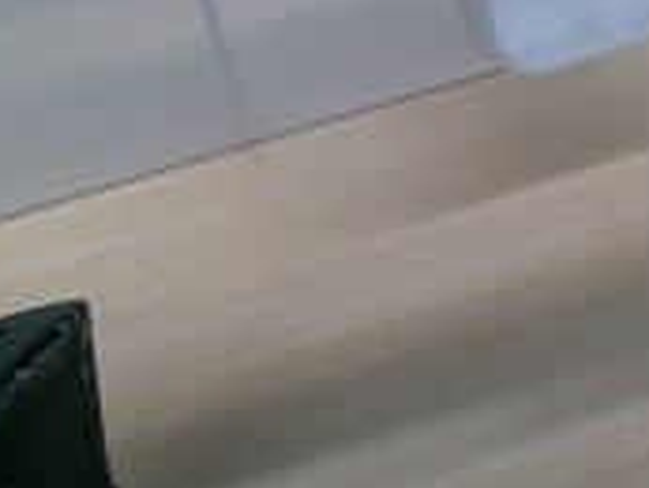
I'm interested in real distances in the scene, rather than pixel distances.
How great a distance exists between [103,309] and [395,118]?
0.213ft

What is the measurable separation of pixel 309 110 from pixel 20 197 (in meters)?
0.056

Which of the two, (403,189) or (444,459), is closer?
(444,459)

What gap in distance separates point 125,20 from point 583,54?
0.354ft

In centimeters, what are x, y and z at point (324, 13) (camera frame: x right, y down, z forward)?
(0.1, -4.7, 17.2)

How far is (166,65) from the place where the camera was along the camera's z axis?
0.557 ft

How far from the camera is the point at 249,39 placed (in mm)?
171

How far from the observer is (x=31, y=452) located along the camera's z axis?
0.263 feet

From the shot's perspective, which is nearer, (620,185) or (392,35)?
(620,185)

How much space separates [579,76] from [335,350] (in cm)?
7.4

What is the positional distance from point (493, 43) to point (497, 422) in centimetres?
6.3

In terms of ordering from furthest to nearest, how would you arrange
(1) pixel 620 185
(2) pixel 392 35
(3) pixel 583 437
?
(2) pixel 392 35 → (1) pixel 620 185 → (3) pixel 583 437

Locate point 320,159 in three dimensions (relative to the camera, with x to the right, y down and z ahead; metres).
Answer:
(0.000, -0.016, 0.157)

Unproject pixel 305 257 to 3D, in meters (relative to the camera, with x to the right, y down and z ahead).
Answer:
(-0.003, 0.003, 0.148)

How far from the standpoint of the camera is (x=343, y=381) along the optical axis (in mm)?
137

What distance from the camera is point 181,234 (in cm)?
15.4

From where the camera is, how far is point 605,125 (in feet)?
0.504

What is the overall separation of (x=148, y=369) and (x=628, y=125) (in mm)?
99

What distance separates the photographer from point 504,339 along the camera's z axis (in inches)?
5.38

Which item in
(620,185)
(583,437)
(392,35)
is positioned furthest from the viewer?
(392,35)

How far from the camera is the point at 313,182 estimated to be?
155 millimetres

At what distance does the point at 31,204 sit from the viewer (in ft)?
0.520
